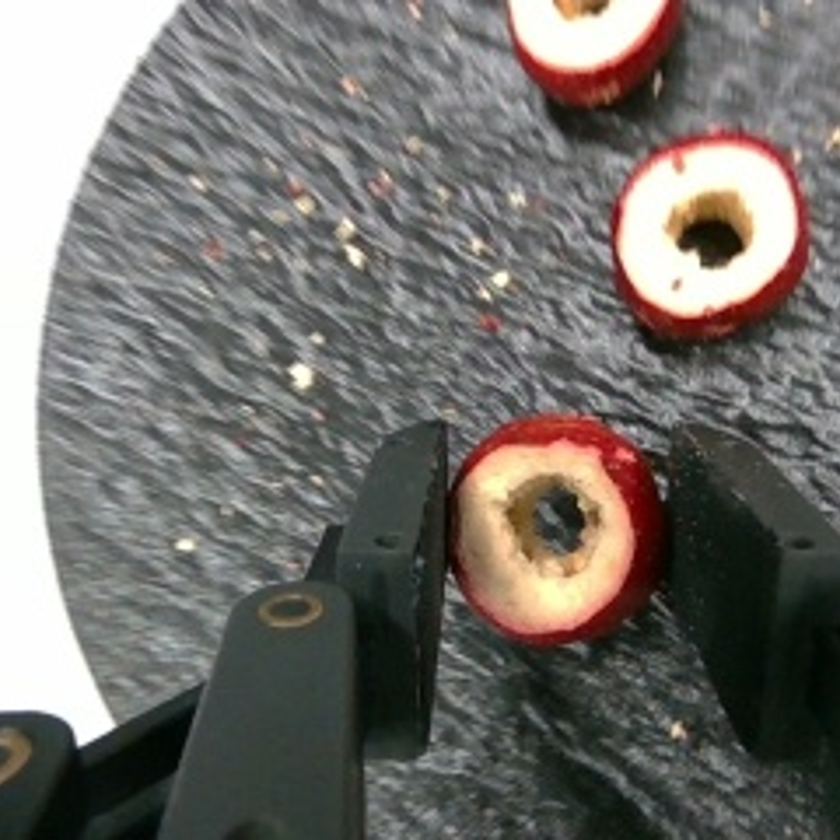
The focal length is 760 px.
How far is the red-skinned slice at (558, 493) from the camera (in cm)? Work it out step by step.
Physical size ≈ 2.8 cm
Opposite edges: (558, 414), (558, 642)
Apparent size = 642 - 414 = 228 px
Depth = focal length · physical size / apparent size = 760 · 2.8 / 228 = 9.3 cm
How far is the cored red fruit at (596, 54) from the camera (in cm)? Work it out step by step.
Physical size ≈ 2.3 cm
Opposite edges: (519, 54), (663, 54)
Apparent size = 663 - 519 = 144 px
Depth = focal length · physical size / apparent size = 760 · 2.3 / 144 = 12.1 cm
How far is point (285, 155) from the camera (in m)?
0.151
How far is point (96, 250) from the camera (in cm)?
15.2
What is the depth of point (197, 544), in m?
0.145
